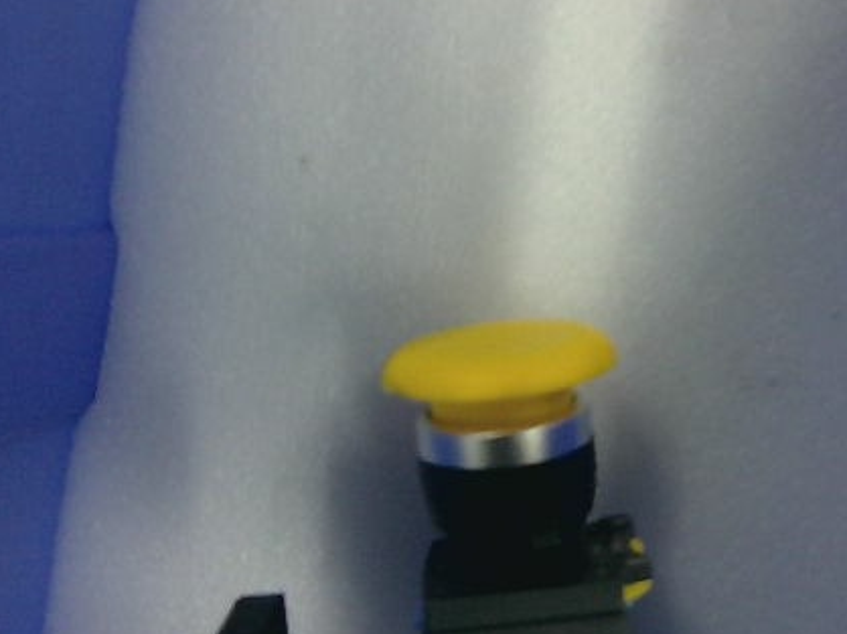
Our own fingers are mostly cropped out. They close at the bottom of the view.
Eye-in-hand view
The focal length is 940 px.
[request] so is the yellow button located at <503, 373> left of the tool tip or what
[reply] yes
